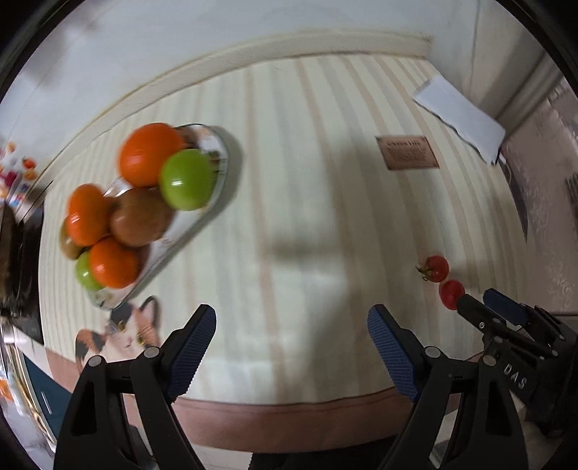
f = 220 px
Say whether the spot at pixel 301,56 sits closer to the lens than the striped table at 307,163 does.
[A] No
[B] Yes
[A] No
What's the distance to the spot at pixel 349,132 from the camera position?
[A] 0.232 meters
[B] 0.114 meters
[A] 0.232 meters
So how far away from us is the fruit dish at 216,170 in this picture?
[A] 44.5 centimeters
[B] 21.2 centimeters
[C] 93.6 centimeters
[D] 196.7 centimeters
[B] 21.2 centimeters
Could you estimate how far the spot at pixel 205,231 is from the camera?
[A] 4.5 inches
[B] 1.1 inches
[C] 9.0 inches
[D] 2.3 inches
[C] 9.0 inches
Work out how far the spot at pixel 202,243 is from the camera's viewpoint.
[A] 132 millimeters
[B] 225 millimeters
[B] 225 millimeters
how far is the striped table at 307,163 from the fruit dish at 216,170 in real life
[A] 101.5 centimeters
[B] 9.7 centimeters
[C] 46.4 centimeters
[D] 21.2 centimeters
[B] 9.7 centimeters
